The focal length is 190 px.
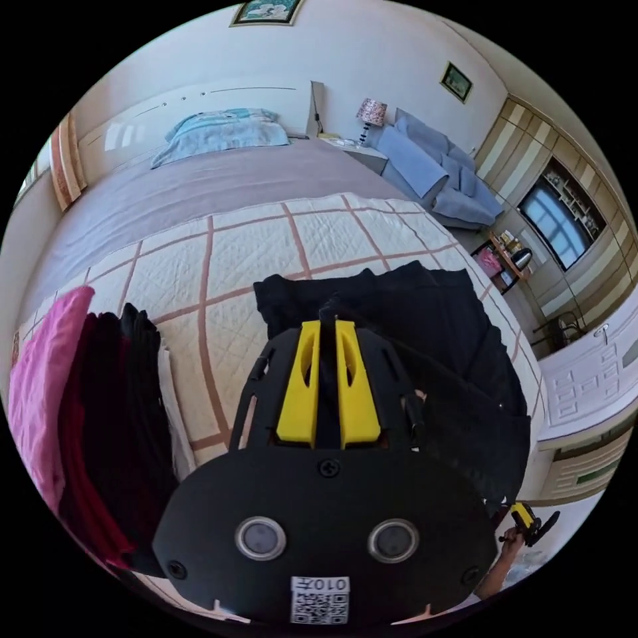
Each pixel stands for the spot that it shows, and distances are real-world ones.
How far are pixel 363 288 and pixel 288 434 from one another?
27.3cm

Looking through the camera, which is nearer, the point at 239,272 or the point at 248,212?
the point at 239,272

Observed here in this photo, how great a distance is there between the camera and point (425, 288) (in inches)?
12.66

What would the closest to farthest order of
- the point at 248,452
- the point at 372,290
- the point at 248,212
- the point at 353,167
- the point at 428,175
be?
the point at 248,452 → the point at 372,290 → the point at 248,212 → the point at 353,167 → the point at 428,175

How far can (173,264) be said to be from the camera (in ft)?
0.930

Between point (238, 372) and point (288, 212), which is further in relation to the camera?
point (288, 212)

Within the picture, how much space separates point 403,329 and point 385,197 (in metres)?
0.579

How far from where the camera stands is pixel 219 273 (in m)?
0.295

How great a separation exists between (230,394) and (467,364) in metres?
0.410

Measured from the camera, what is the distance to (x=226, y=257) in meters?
0.313

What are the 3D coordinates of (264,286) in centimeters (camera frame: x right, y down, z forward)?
(-8.8, -6.1, 27.8)

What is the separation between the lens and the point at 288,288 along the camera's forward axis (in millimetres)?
279

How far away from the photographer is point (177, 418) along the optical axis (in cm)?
16.5

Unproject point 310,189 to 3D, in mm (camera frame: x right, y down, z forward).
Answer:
(-34, -426, 496)

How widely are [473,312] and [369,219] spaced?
0.367 metres

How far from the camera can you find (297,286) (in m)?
0.298

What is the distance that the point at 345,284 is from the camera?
31.1 centimetres

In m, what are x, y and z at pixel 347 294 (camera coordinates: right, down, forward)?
(0.041, -0.050, 0.295)

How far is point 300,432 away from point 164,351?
0.245 m

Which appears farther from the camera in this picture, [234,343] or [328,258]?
[328,258]

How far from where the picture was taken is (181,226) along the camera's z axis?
0.331m

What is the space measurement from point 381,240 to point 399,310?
0.759 ft

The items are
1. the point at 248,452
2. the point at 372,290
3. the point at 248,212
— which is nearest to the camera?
the point at 248,452
